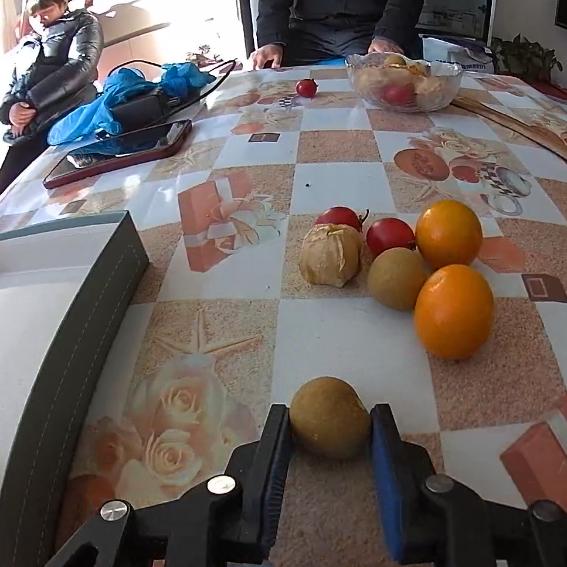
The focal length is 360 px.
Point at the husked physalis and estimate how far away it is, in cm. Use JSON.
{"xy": [330, 253], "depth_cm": 15.0}
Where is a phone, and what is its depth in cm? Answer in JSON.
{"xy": [119, 153], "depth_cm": 27.4}
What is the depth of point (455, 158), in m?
0.250
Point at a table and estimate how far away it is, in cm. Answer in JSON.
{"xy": [338, 173], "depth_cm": 23.2}
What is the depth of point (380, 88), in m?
0.292
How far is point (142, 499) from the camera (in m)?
0.108
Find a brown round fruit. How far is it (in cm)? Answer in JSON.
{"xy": [330, 417], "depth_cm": 10.7}
